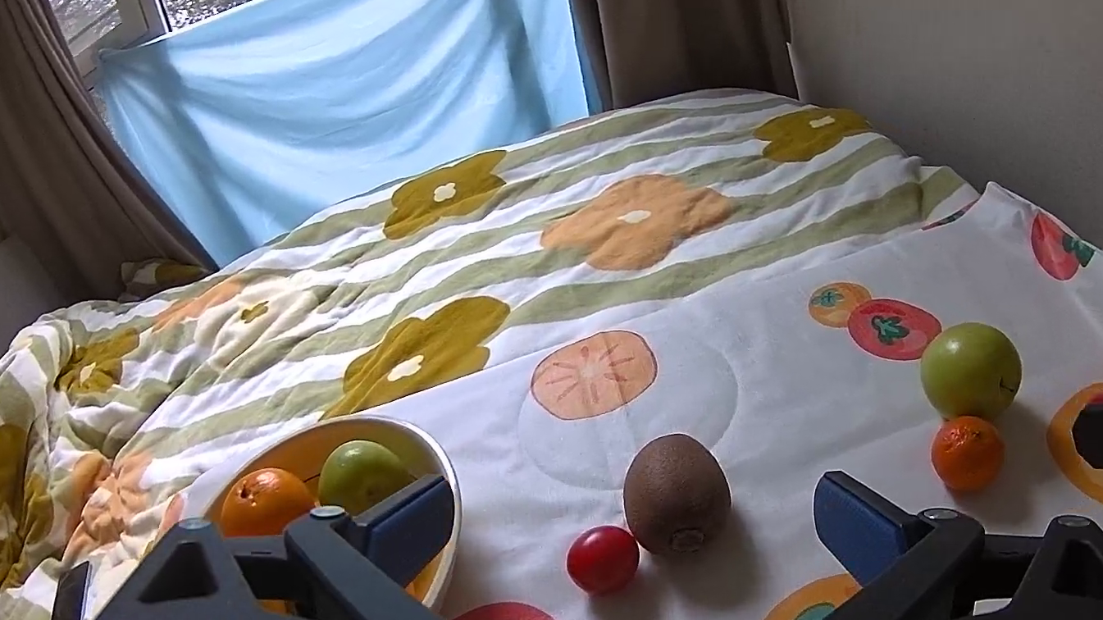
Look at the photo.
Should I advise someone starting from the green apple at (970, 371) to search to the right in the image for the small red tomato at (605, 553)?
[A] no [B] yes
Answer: A
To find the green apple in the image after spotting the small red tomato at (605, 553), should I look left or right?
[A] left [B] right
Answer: B
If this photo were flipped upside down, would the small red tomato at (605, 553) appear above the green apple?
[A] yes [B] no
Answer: A
